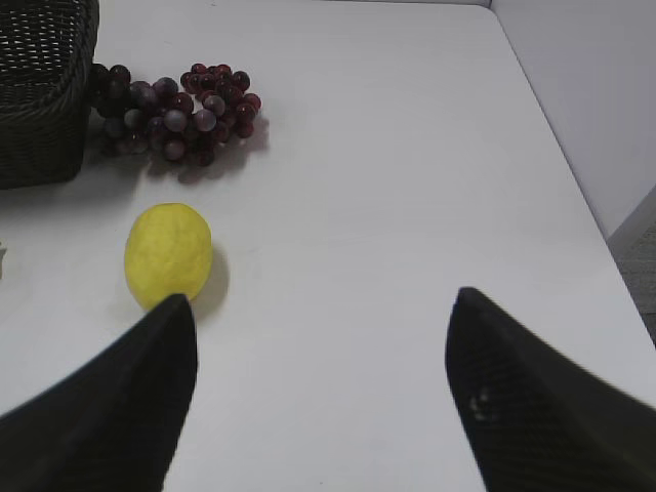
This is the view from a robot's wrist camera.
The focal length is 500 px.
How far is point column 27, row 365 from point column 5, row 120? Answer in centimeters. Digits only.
17.6
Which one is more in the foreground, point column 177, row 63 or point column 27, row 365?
point column 27, row 365
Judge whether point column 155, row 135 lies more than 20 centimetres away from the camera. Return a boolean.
True
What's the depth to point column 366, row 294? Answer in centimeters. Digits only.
39.8
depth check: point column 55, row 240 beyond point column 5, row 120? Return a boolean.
True
